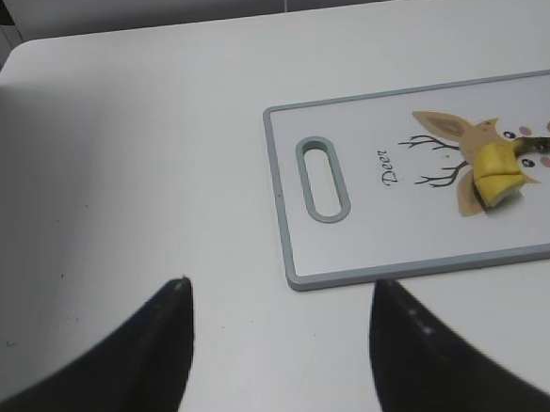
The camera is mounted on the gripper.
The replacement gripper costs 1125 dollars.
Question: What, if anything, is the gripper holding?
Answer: The gripper isn't holding anything.

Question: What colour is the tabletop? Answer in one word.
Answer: White

Question: Judge whether the banana @ (496, 165) lies more than 20 cm away from the camera. Return JSON.
Answer: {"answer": true}

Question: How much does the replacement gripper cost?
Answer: The replacement gripper costs 1125 dollars.

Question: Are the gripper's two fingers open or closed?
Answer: Open

